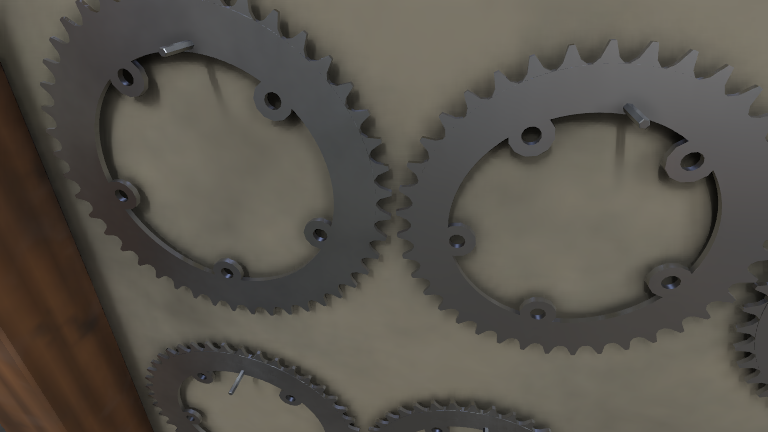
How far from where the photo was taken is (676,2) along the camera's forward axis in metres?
0.134

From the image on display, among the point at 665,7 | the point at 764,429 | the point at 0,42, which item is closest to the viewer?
the point at 665,7

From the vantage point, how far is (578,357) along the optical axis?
8.97 inches

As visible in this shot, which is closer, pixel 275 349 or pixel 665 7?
pixel 665 7

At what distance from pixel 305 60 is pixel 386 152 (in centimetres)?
5.2

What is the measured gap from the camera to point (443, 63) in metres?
0.159

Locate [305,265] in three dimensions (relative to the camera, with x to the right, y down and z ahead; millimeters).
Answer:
(-43, 27, 222)

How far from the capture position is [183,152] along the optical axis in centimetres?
20.6

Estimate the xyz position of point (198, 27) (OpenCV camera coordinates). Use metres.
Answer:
(-0.075, -0.077, 0.163)

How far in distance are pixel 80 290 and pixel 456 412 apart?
0.866 feet

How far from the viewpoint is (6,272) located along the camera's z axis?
0.719ft

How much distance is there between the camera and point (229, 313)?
0.269 metres

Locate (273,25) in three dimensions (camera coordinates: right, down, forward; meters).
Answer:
(-0.043, -0.075, 0.158)

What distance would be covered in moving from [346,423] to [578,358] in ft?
0.566

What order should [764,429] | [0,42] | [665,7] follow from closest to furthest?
[665,7]
[0,42]
[764,429]

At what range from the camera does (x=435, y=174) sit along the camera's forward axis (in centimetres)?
17.7

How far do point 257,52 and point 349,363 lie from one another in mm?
200

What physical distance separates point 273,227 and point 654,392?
0.236 m

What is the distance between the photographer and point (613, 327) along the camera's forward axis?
203 mm

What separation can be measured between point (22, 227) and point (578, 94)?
0.287m

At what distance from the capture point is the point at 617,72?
142 mm

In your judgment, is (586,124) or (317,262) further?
(317,262)

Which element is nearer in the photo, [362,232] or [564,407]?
[362,232]
